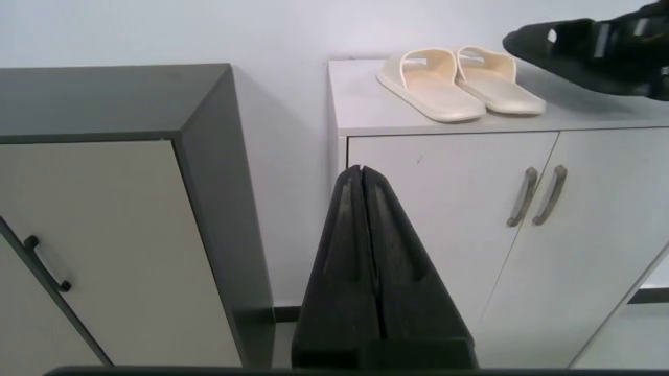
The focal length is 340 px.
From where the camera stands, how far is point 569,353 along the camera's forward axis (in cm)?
80.9

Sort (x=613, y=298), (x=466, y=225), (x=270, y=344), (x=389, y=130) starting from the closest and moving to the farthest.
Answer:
1. (x=389, y=130)
2. (x=466, y=225)
3. (x=613, y=298)
4. (x=270, y=344)

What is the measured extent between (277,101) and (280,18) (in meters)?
0.16

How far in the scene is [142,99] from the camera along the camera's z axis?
0.49 metres

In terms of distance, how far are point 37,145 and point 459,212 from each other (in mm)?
569

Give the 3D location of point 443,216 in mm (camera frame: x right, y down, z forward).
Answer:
(172, 34, 508)

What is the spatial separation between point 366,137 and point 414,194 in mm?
119

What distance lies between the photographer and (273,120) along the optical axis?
0.74 meters

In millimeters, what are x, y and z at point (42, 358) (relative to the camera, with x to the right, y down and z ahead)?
(-619, 356, 722)

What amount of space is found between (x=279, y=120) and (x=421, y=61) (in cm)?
34.6

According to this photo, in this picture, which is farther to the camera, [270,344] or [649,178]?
[270,344]

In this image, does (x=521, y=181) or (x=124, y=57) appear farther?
(x=124, y=57)

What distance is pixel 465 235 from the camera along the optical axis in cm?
53.7

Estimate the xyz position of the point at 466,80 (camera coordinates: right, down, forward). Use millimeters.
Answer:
(201, -166, 491)

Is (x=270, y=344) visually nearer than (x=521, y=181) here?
No

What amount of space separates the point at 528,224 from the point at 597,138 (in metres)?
0.16

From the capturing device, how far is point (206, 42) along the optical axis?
63.8 centimetres

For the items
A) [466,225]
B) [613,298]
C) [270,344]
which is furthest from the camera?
[270,344]

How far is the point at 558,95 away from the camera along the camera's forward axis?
502mm

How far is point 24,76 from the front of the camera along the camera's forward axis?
0.59 meters

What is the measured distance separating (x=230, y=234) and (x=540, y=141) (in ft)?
1.69

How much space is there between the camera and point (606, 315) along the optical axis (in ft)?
2.33

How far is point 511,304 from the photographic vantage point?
2.174 ft
